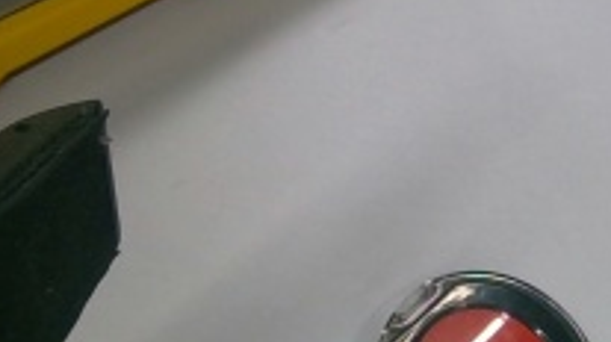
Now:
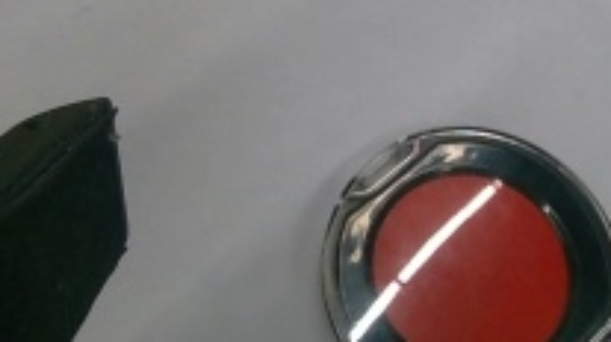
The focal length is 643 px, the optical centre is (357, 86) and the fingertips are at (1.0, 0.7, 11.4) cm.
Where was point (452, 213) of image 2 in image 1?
[470, 339]
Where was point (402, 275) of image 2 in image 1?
out of view
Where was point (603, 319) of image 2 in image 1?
out of view
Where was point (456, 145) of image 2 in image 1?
[468, 286]
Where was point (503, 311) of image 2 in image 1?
out of view
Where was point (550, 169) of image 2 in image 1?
[542, 304]
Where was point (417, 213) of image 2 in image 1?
[443, 340]
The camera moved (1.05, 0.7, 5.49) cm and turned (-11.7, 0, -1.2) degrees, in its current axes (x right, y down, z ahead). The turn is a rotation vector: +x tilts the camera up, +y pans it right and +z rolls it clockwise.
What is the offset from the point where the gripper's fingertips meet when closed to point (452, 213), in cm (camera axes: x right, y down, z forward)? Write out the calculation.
Same point in image 1: (470, 339)
Lens distortion: small, but the shift is too small to rely on once the turn is undone
Depth ≈ 13.8 cm
Right of the camera = (x - centre x) · depth / focal length = (452 - 357) · 13.8 / 643 = 2.0 cm
Down from the camera = (y - centre y) · depth / focal length = (213 - 86) · 13.8 / 643 = 2.7 cm
From the fingertips = (right, down, depth) - fingertips = (2.0, 2.7, 13.8) - (1.0, 0.7, 11.4) = (1.0, 2.0, 2.4) cm
Is that point where the fingertips would close? no
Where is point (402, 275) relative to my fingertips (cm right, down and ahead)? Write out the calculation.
Same point in image 1: out of view, so can't triangulate
Depth ≈ 13.1 cm
Right of the camera = (x - centre x) · depth / focal length = (402 - 357) · 13.1 / 643 = 0.9 cm
Down from the camera = (y - centre y) · depth / focal length = (275 - 86) · 13.1 / 643 = 3.9 cm
From the fingertips = (right, down, depth) - fingertips = (0.9, 3.9, 13.1) - (1.0, 0.7, 11.4) = (-0.1, 3.2, 1.7) cm
Is that point where the fingertips would close? no
